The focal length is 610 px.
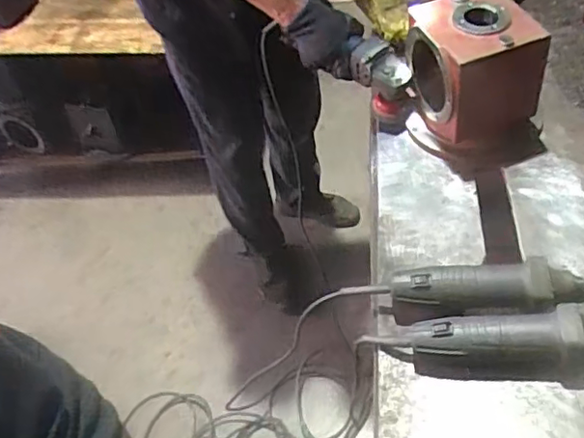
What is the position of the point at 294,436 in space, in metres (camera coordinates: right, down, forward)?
(0.009, 0.507, 1.430)

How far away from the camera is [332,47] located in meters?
1.03

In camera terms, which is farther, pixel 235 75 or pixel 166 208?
pixel 166 208

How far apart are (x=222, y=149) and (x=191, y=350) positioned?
0.58 metres

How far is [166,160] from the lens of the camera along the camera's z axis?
200.4 cm

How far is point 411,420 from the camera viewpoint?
2.317ft

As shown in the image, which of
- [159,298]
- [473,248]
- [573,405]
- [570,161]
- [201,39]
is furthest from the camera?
[159,298]

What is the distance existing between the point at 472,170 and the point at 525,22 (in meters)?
0.25

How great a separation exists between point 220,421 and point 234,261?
44.4 centimetres

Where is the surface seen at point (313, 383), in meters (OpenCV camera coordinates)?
(0.053, 0.399, 1.484)

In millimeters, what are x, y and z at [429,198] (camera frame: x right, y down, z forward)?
(212, -32, 925)

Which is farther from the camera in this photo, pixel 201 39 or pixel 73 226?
pixel 73 226

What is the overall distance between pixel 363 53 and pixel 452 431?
0.62m

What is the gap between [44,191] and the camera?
218.0 cm

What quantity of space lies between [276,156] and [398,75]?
74.2 cm

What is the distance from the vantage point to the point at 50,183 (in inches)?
85.61

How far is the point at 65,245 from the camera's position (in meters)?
2.08

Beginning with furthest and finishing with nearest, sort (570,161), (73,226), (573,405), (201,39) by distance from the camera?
(73,226) > (201,39) > (570,161) > (573,405)

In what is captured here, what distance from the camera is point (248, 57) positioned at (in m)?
1.36

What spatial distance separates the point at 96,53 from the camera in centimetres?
183.6

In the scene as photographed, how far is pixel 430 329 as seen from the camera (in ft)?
2.37

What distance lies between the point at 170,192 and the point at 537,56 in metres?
1.42

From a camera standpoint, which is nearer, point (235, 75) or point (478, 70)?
point (478, 70)
